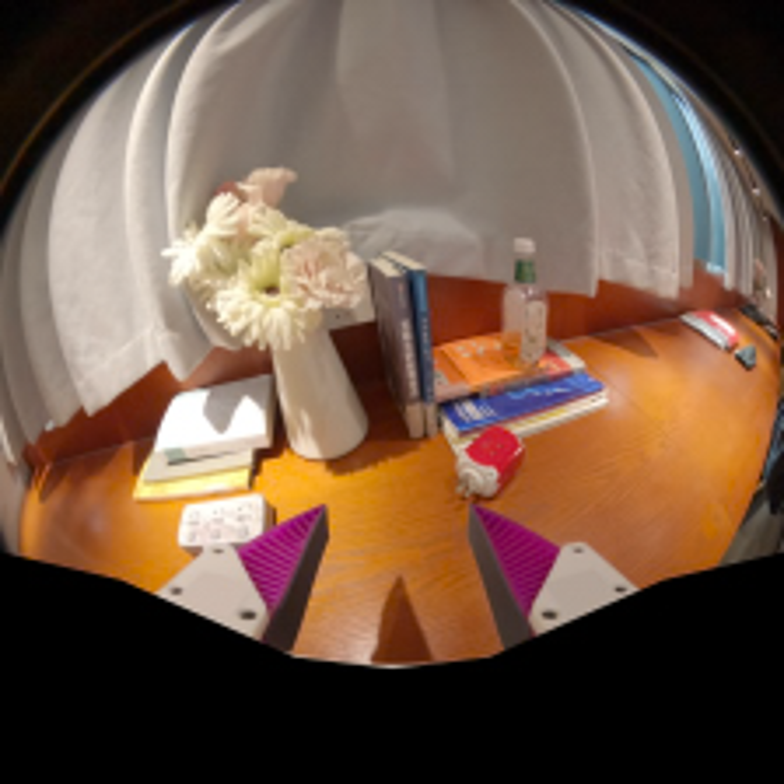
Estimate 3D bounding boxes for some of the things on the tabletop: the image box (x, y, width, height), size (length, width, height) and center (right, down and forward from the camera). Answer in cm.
red and white object: [455, 427, 70, 70], [7.8, 5.6, 5.5], [11.8, 9.2, 34.3] cm

